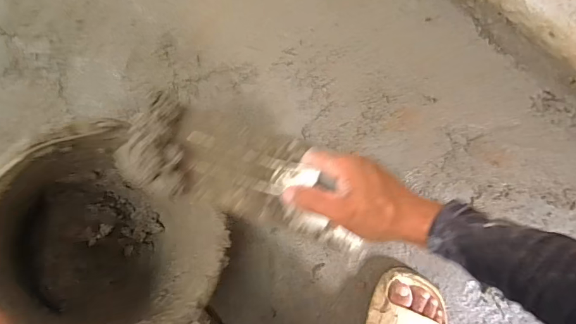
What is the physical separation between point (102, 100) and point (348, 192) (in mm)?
420

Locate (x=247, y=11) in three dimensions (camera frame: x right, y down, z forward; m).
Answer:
(-0.064, -0.239, 0.616)

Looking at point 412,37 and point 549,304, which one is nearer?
point 549,304

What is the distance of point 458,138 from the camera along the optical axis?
63.8 cm

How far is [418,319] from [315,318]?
0.152 m

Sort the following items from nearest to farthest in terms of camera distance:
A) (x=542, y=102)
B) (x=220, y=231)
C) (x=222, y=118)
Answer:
(x=220, y=231), (x=222, y=118), (x=542, y=102)

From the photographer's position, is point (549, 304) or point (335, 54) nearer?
point (549, 304)

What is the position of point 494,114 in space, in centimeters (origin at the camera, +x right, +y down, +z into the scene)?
(34.4, -7.9, 64.6)

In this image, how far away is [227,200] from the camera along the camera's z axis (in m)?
0.414

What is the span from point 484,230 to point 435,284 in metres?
0.312

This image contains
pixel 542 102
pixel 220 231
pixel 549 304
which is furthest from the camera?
pixel 542 102

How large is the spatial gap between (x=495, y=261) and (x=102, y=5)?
2.050ft

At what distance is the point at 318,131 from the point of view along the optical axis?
0.610m

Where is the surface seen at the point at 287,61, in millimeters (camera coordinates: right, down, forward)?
(-1, -160, 618)

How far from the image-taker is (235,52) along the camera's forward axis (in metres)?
0.609

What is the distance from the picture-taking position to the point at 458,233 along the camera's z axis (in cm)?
34.2

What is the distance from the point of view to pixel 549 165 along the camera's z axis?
2.129ft

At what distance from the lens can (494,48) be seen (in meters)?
0.650

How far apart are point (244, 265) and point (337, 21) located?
0.416 meters

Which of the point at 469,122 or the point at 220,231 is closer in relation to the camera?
the point at 220,231

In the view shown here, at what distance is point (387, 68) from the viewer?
2.083 feet

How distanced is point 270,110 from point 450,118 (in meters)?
0.297

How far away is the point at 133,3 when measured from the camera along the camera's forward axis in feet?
1.972
